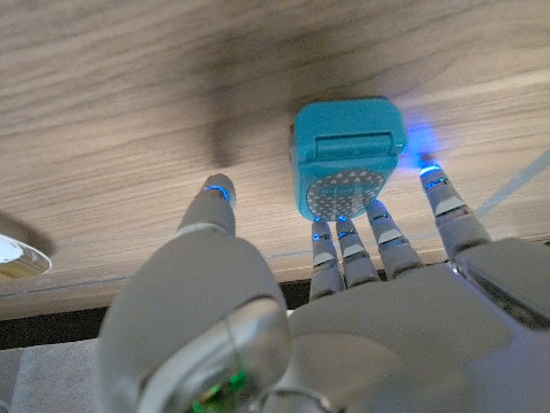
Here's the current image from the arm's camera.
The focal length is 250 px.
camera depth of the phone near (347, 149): 11 centimeters
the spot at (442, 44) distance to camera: 10 centimeters
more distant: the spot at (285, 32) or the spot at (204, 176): The spot at (204, 176)
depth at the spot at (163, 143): 15 centimeters
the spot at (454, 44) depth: 10 centimeters
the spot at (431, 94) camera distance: 12 centimeters
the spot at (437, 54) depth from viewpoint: 10 centimeters
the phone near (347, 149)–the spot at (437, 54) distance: 5 centimeters
